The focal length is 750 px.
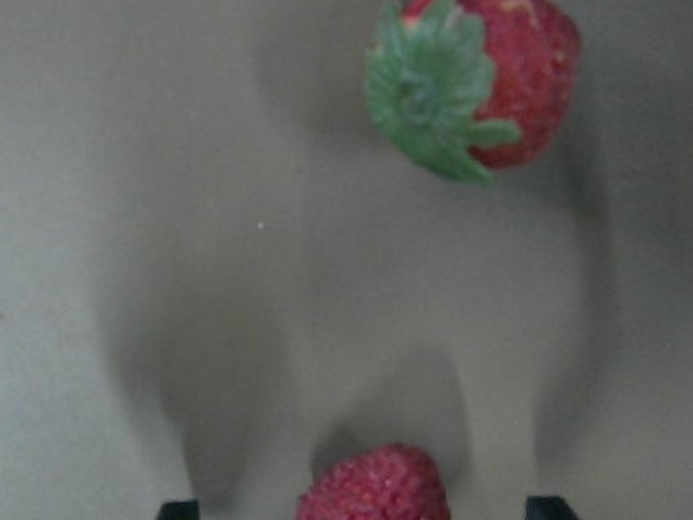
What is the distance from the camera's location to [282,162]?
135 millimetres

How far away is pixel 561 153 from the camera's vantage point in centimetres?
14.6

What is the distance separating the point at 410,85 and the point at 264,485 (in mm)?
90

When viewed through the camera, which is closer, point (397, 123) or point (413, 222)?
point (397, 123)

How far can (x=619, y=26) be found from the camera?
0.14 meters

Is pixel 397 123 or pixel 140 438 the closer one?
pixel 397 123

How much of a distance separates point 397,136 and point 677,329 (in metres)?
0.08

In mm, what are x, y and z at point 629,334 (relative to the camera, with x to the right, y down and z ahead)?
(60, 16, 163)

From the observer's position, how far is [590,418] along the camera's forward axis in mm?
168

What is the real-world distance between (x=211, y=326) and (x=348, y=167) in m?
0.04

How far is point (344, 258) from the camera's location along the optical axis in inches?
5.66

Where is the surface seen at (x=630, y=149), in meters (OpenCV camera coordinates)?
(0.055, -0.021, 0.148)

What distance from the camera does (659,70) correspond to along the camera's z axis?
14.4 cm

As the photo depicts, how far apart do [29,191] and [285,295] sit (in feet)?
0.16

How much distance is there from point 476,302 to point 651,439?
5.8 centimetres

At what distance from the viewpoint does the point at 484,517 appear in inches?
6.78

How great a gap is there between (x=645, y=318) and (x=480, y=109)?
77 mm

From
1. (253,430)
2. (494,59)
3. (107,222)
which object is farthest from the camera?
(253,430)

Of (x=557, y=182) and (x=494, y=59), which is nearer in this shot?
(x=494, y=59)

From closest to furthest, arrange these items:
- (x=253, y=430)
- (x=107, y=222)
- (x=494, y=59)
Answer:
1. (x=494, y=59)
2. (x=107, y=222)
3. (x=253, y=430)

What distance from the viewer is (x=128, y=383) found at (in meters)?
0.14

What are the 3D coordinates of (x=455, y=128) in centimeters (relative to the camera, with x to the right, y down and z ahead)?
(1.6, -1.9, 11.1)

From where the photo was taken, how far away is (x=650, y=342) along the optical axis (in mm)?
165
